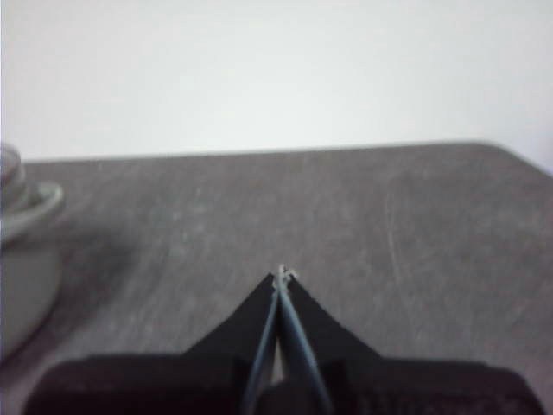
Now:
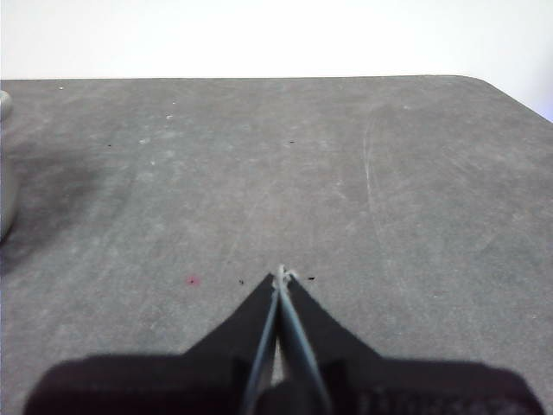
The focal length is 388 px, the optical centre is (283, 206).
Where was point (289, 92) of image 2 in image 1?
[311, 164]
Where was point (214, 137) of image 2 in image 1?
[242, 209]
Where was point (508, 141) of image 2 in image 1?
[530, 206]
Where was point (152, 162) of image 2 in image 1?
[184, 236]
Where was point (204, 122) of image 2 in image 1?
[232, 195]
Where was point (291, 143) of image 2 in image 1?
[314, 213]
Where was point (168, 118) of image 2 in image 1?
[198, 192]
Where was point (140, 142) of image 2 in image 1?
[173, 217]
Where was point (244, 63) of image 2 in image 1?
[268, 138]
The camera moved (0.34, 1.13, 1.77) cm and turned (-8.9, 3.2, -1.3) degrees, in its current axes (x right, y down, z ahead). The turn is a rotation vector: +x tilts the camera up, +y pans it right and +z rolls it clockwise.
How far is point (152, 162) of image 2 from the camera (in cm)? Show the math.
Same point in image 1: (184, 236)
Lens distortion: small
Without the rotation = (184, 236) rotated by (8.9, -3.2, 1.3) degrees = (160, 173)
Disparity in y = 173 - 162 = 11 px
Pixels from centre = 173 - 206 = -33 px
Depth = (focal length * move down - pixels from centre * move ahead) / disparity = (388 * 1.13 - (-33) * 1.77) / 11 = (438.44 - (-58.41)) / 11 = 496.85 / 11 = 45.2 cm
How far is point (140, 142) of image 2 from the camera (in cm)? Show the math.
Same point in image 1: (173, 217)
Lens distortion: small
Without the rotation = (173, 217) rotated by (8.9, -3.2, 1.3) degrees = (149, 153)
Disparity in y = 153 - 142 = 11 px
Pixels from centre = 153 - 206 = -53 px
Depth = (focal length * move down - pixels from centre * move ahead) / disparity = (388 * 1.13 - (-53) * 1.77) / 11 = (438.44 - (-93.81)) / 11 = 532.25 / 11 = 48.4 cm
